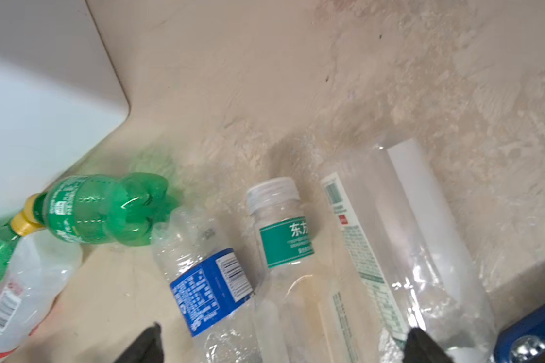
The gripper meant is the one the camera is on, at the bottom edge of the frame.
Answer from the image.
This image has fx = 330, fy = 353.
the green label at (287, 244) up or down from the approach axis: down
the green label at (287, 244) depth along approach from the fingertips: 12 centimeters
